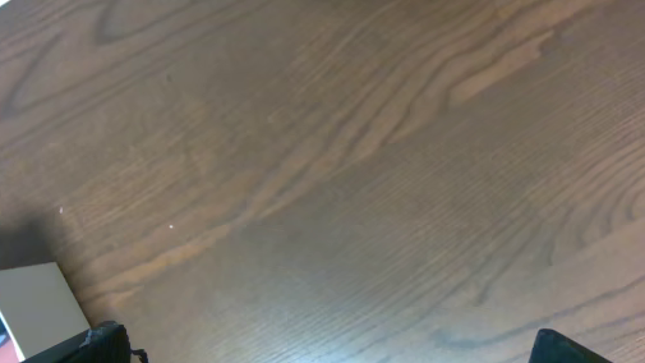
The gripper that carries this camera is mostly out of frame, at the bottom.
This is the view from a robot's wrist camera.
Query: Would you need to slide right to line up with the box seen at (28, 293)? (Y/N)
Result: N
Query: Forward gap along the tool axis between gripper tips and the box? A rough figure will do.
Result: around 241 mm
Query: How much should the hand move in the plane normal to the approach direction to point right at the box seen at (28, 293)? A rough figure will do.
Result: 277 mm to the left, 160 mm down
